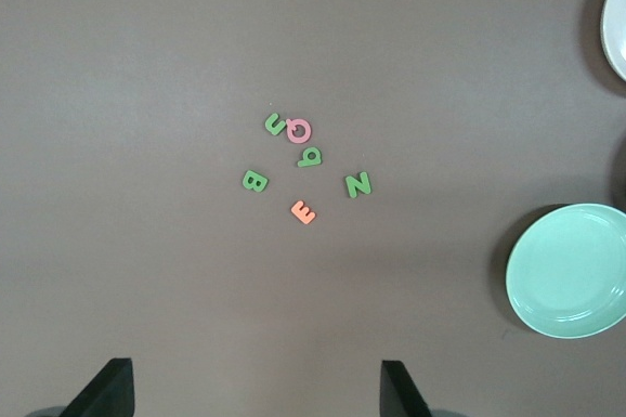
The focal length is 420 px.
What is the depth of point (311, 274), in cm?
62.1
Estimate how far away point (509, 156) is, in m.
0.581
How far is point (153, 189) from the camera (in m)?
0.602
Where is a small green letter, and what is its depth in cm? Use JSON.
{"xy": [253, 182], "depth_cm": 59.0}
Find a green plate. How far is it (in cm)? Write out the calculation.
Position in the image: (566, 263)
Opposite edges: (565, 207), (565, 337)
Size in pixels = 337 − 207 = 130 px
Real size ≈ 19.2 cm
Depth = focal length × real size ÷ size in pixels = 420 × 19.2 ÷ 130 = 62.0 cm
